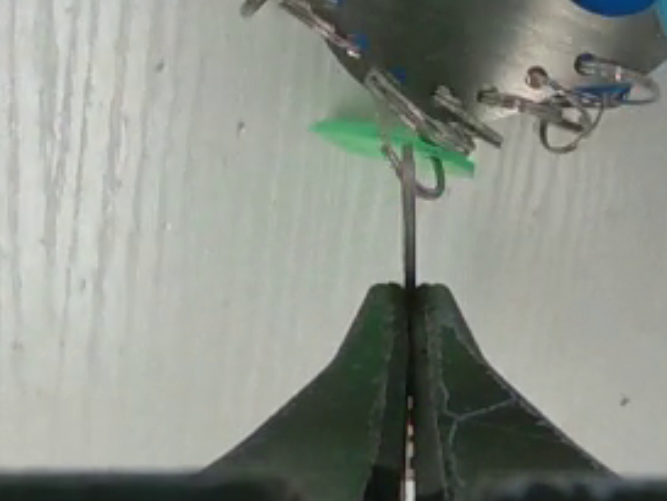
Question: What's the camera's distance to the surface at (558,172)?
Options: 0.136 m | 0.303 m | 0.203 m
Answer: 0.203 m

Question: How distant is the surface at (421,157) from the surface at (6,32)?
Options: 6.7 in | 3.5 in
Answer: 3.5 in

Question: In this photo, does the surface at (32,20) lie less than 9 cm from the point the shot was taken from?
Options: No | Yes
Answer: No

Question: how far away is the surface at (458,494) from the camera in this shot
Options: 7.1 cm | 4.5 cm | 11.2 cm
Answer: 7.1 cm

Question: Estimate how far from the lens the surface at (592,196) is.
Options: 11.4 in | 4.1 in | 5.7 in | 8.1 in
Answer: 8.1 in

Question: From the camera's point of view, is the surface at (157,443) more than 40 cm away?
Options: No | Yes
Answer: No

